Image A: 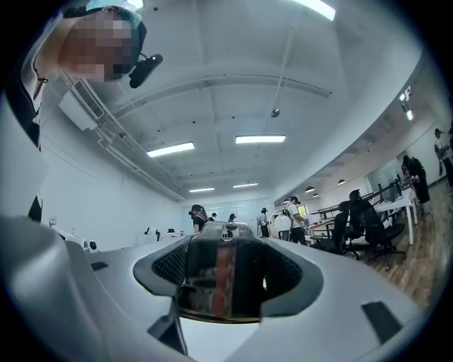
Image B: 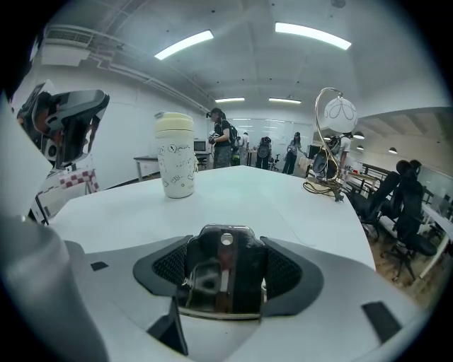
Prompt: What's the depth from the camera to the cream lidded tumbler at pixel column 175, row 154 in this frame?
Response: That's 0.21 m.

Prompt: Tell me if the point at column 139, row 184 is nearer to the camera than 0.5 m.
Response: Yes

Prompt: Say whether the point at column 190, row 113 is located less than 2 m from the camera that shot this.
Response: No

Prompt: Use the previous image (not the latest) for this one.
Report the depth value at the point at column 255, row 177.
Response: I'd estimate 5.92 m.

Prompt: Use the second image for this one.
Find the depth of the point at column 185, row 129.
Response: About 0.20 m.

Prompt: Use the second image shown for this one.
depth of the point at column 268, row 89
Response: That's 3.35 m.

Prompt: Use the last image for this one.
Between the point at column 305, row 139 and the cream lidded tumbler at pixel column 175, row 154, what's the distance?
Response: Straight line: 5.71 m.

